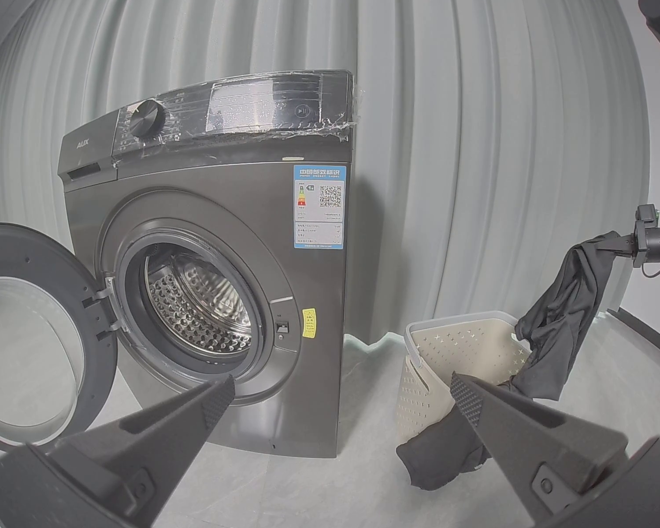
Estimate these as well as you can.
<question>How much further from the camera does point [397, 105] appear to be than point [137, 330] in centimeters?</question>
<answer>28.3 centimetres</answer>
<question>Which is farther away in this picture, point [412, 146] or point [244, 217]?</question>
<answer>point [412, 146]</answer>
<question>Guess how far point [311, 393] is from the lens. (Unit: centimeters)</question>
<answer>41.8 centimetres</answer>
<question>Tell me the distance from the viewpoint to point [197, 98]. (Unit: centimeters)</question>
<answer>25.3 centimetres</answer>
<question>If you stretched a string from point [137, 330] straight to point [397, 105], how long would it be in centimeters?</question>
<answer>101.1 centimetres</answer>
<question>Along the viewing direction, how far away is point [178, 308] in centimeters?</question>
<answer>51.2 centimetres</answer>
